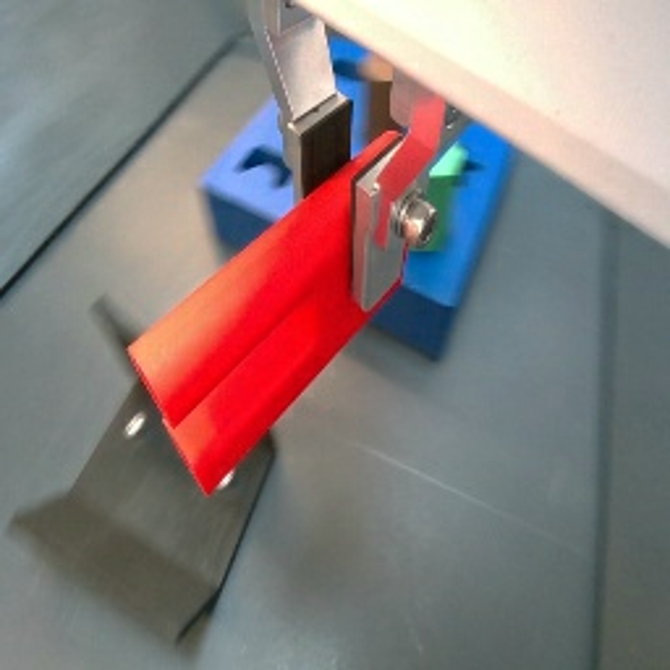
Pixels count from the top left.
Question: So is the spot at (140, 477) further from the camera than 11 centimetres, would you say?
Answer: yes

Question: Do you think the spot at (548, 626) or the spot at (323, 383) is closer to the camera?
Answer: the spot at (548, 626)

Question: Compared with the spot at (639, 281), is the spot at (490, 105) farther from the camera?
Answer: no

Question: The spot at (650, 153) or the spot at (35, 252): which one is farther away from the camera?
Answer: the spot at (35, 252)

